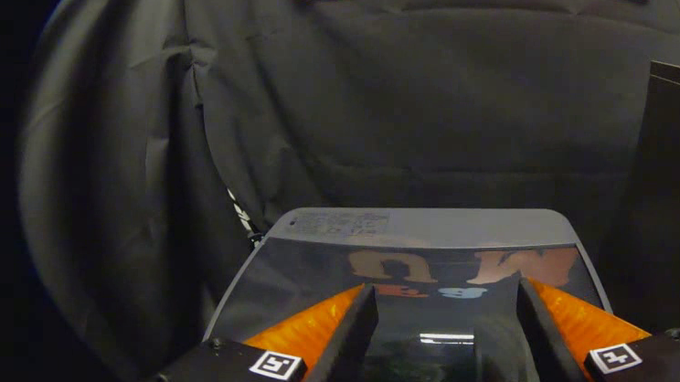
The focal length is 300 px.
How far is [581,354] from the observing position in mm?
59

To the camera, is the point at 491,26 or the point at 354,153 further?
the point at 354,153

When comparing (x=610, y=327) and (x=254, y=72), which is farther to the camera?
(x=254, y=72)

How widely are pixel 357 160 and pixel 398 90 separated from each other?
214 millimetres

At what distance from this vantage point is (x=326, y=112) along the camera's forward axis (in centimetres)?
66.5

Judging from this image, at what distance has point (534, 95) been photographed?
442 mm

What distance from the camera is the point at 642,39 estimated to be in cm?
25.5

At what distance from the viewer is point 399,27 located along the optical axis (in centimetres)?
48.5

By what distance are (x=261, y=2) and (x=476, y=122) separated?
63.0 cm

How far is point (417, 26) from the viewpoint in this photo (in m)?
0.469

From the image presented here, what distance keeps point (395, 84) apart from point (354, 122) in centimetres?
13.7

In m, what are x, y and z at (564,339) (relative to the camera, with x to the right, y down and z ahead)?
(0.073, 0.068, 0.071)

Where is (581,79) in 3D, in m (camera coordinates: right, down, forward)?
(0.441, -0.244, 0.378)

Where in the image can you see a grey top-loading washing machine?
(420, 228)

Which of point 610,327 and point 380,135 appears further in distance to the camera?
point 380,135

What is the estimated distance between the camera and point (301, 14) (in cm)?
55.5

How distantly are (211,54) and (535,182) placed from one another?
879mm

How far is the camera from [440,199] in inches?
25.87
